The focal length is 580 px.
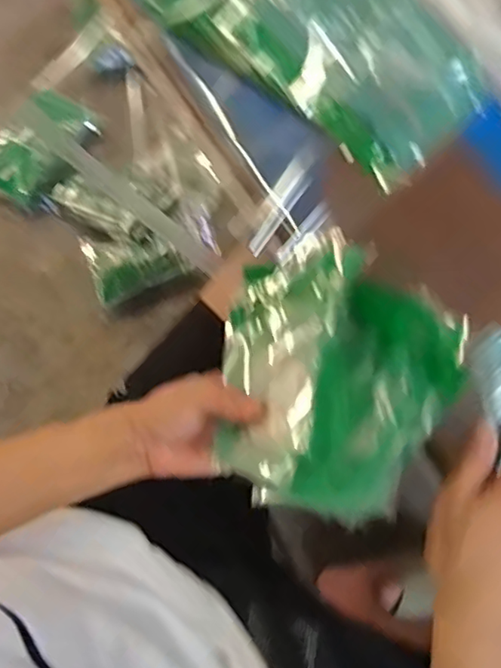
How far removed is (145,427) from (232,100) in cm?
28.7

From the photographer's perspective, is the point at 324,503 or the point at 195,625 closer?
the point at 324,503

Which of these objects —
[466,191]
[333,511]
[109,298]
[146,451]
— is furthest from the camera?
[109,298]

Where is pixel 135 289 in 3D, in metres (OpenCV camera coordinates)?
(-0.235, -0.090, 1.210)

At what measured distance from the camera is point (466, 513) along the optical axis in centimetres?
36.8

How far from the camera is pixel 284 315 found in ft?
1.378

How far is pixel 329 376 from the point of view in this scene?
39.1cm

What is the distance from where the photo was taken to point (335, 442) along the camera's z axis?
37.0 cm

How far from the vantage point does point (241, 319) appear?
44.9cm

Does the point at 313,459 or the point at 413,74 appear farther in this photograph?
the point at 413,74

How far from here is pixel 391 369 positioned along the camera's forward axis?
0.374 m

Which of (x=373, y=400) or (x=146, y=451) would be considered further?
(x=146, y=451)

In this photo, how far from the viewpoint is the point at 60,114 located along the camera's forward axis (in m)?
1.229

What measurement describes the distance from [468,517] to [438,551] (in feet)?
0.097

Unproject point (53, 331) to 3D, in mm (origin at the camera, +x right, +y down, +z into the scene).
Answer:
(-414, -3, 1242)

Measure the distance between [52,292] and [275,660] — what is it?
0.942 metres

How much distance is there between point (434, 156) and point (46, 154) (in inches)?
40.27

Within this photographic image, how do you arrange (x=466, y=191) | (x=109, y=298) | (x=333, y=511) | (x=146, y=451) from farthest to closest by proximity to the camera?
(x=109, y=298) > (x=466, y=191) > (x=146, y=451) > (x=333, y=511)

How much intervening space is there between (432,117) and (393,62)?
5.7 centimetres

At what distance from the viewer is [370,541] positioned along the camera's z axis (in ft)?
3.352

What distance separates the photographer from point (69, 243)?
1.256 meters

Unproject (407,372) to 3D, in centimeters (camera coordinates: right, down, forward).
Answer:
(9.9, 2.5, 36.8)
